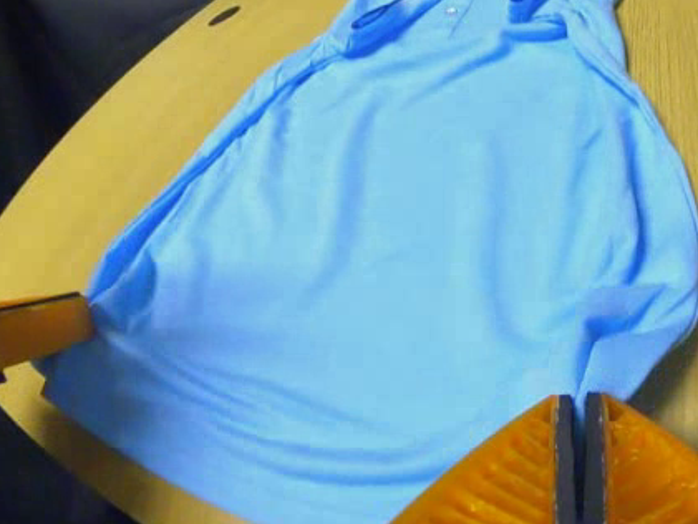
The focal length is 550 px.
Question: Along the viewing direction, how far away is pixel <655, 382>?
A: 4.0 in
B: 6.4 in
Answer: B

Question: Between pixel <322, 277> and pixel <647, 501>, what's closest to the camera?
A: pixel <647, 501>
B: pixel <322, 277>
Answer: A

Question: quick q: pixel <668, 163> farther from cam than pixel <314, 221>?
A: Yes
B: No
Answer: B

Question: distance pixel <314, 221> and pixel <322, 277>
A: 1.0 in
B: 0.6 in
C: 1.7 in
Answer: C

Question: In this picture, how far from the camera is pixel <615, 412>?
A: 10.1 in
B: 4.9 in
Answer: B

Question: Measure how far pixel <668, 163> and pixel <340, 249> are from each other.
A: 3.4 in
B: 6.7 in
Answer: B

